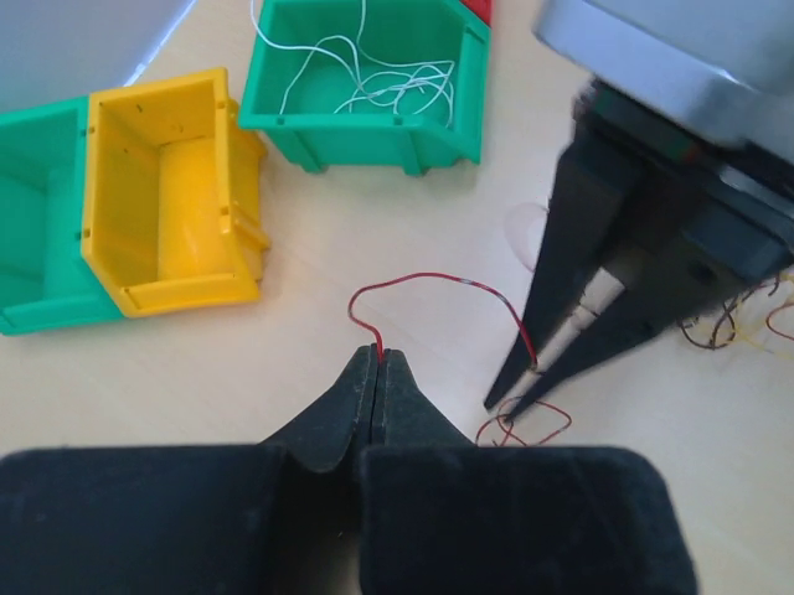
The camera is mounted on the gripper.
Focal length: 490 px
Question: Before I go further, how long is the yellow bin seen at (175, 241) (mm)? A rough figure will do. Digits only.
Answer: 183

